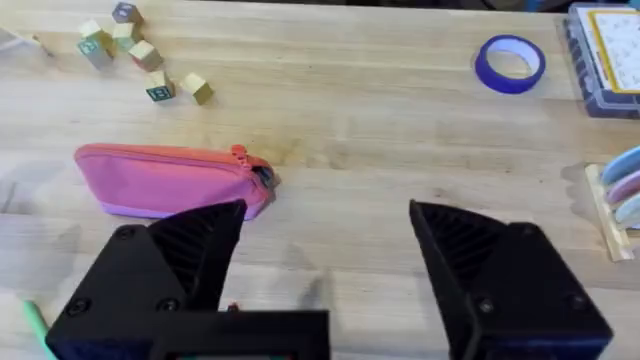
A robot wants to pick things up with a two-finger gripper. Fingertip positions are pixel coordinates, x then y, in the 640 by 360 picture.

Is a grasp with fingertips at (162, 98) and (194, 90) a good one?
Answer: No

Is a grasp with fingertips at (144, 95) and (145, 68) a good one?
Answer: No

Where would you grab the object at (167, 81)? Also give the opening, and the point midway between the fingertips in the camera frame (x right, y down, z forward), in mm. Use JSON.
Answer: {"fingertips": [[144, 106], [176, 74]], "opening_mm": 70, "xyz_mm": [-249, -129, 556]}

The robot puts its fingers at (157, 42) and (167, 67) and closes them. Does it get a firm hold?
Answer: No

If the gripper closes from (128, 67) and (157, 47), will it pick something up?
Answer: Yes

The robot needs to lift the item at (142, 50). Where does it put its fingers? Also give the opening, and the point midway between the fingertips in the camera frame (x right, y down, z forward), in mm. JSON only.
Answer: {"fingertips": [[139, 75], [163, 49]], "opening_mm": 59, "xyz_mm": [-273, -178, 578]}

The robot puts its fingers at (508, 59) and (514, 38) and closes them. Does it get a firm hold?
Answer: Yes

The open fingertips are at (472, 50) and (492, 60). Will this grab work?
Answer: Yes

